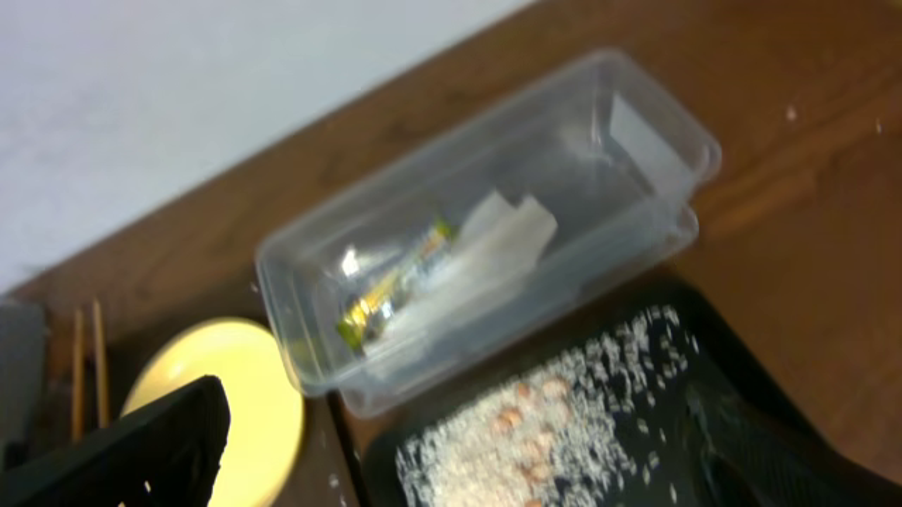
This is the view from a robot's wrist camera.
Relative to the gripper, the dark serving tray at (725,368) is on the right.
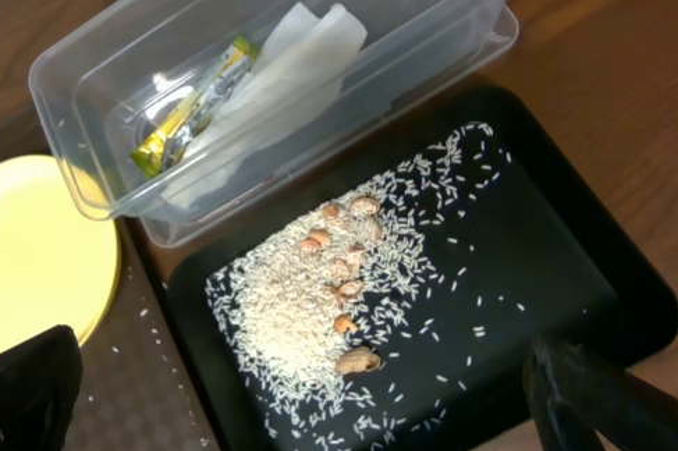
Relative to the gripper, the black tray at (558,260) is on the right.
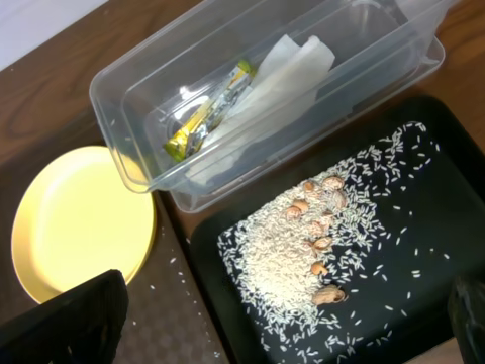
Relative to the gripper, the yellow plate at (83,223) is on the left.
